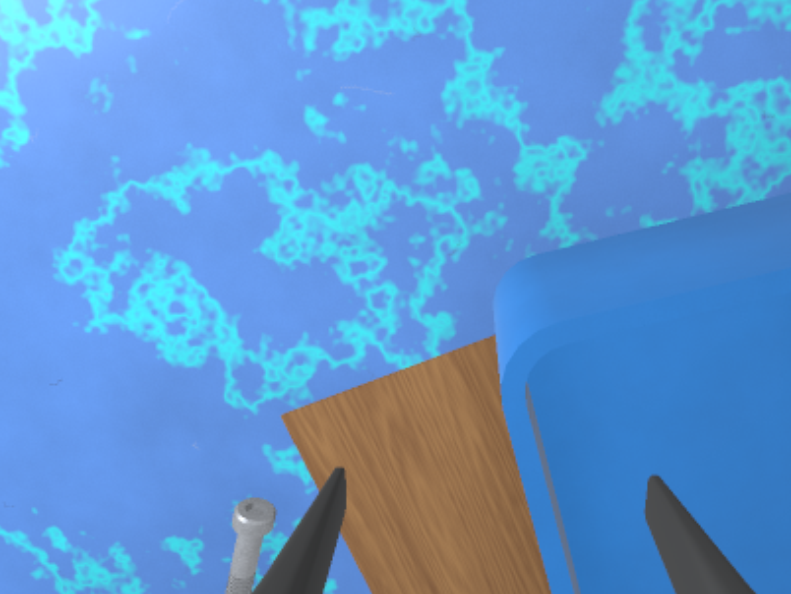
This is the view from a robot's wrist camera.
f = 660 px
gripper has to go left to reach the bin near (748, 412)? No.
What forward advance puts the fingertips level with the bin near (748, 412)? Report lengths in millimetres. Around 123 mm.
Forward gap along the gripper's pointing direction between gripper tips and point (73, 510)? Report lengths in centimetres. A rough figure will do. Around 13 cm.
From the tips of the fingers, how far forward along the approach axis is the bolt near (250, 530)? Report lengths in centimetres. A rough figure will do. Around 11 cm.
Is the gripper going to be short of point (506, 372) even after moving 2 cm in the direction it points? Yes.
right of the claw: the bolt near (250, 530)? No.
